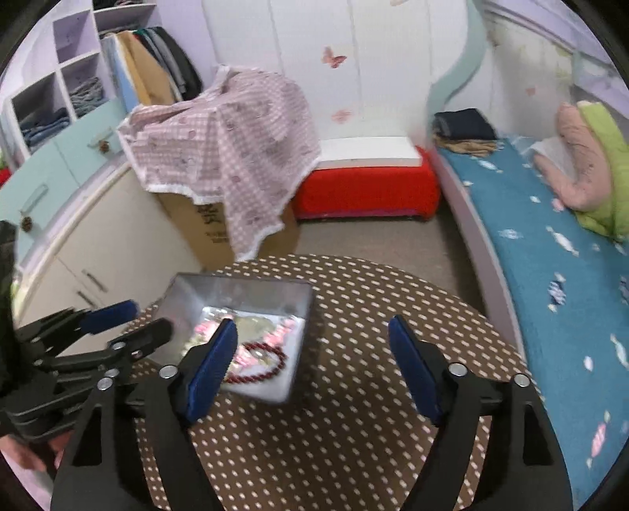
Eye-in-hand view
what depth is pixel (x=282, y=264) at 296 mm
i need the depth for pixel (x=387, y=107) 1121 mm
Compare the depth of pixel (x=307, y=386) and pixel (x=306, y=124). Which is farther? Pixel (x=306, y=124)
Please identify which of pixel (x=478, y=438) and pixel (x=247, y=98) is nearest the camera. Pixel (x=478, y=438)
